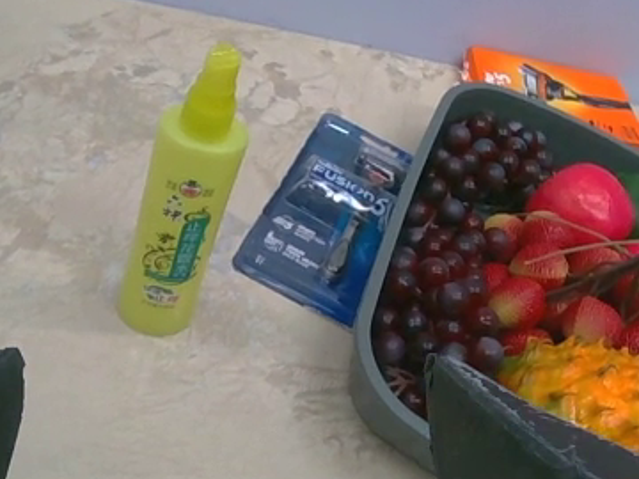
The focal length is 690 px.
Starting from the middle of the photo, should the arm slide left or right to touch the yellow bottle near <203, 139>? left
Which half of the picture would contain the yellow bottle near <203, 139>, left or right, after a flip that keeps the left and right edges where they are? left
